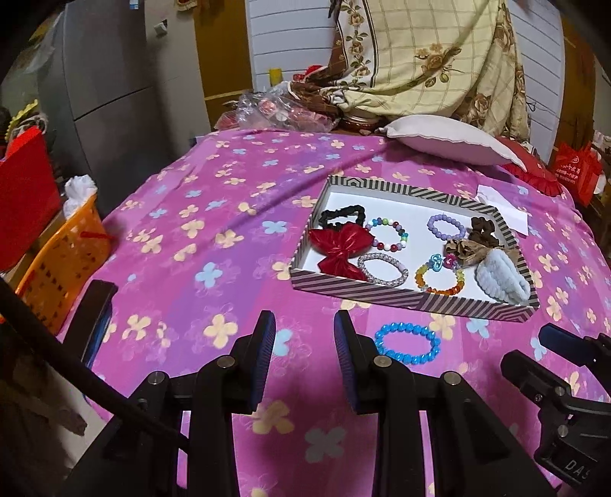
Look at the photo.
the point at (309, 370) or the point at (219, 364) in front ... The point at (219, 364).
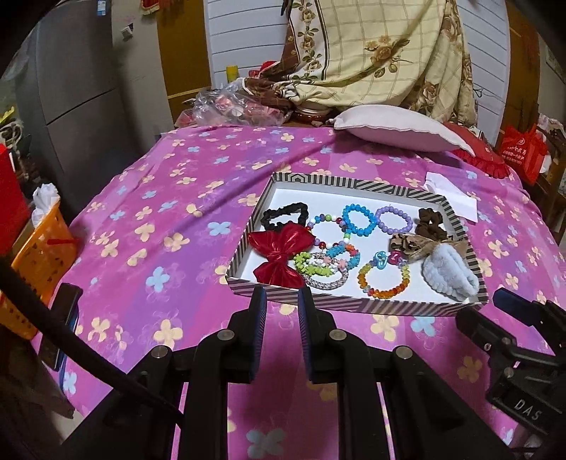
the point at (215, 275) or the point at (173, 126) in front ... The point at (215, 275).
